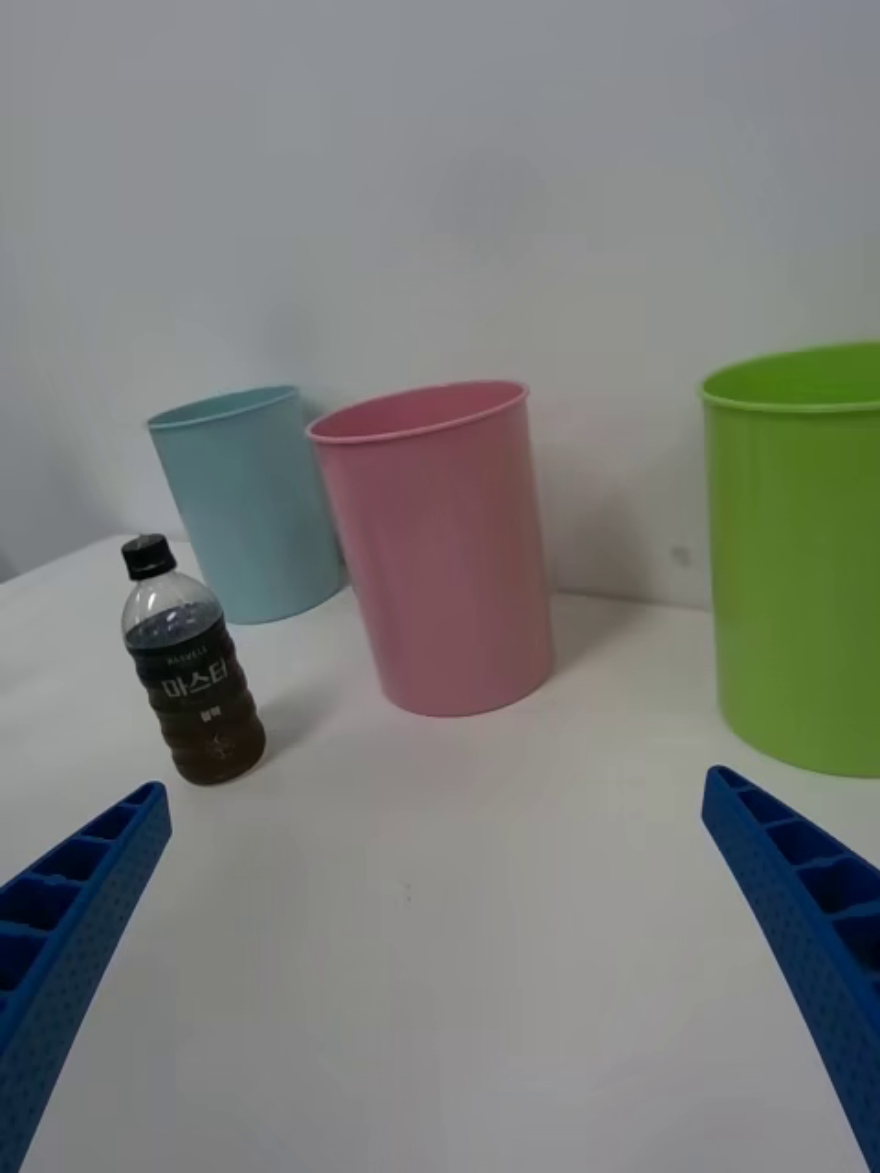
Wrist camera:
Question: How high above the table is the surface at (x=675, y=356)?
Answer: 0.215m

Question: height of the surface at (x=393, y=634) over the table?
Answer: 0.071m

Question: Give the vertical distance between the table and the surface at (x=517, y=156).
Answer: 0.375m

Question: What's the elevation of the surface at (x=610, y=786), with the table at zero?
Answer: 0.000m

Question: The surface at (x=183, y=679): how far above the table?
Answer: 0.091m

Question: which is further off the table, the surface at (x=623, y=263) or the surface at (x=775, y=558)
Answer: the surface at (x=623, y=263)

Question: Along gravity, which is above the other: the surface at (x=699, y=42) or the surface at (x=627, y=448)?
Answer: the surface at (x=699, y=42)

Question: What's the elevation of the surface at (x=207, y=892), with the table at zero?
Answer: 0.000m

